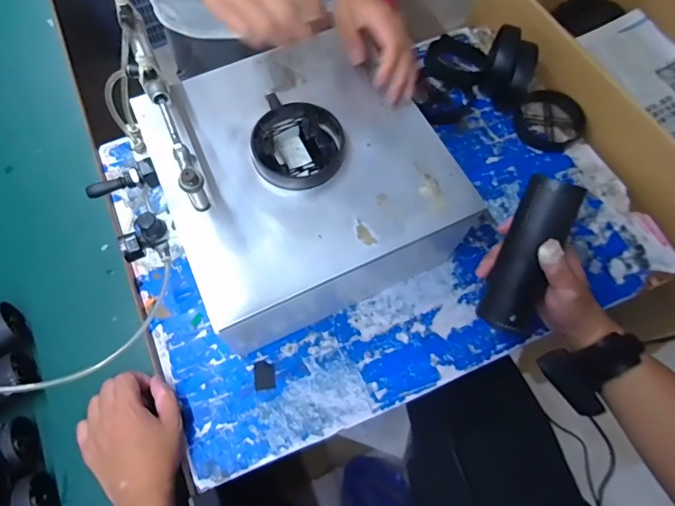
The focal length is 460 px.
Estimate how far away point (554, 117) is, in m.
0.69
